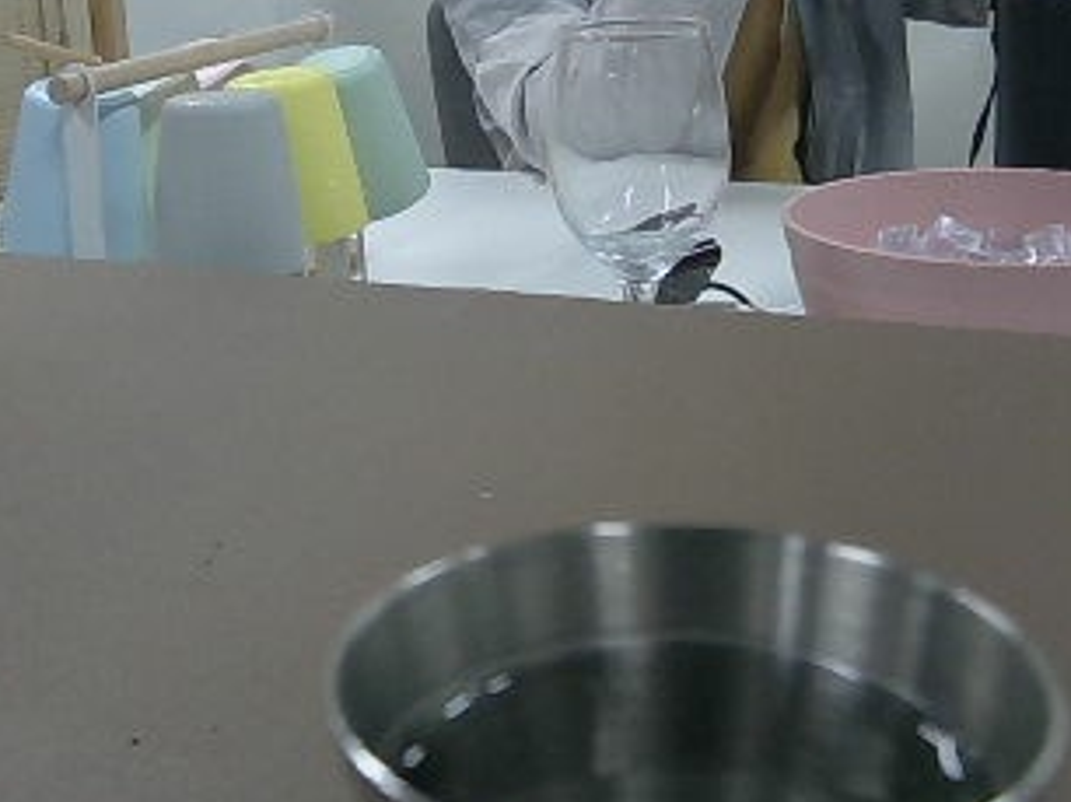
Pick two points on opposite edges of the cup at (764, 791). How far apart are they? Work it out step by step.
Actual size ≈ 4.1 cm
Edge pixels: (362, 791), (1041, 791)
Size in pixels = 1041 - 362 = 679 px
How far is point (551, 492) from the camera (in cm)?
43.2
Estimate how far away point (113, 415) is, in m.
0.506
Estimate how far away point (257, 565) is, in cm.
39.7
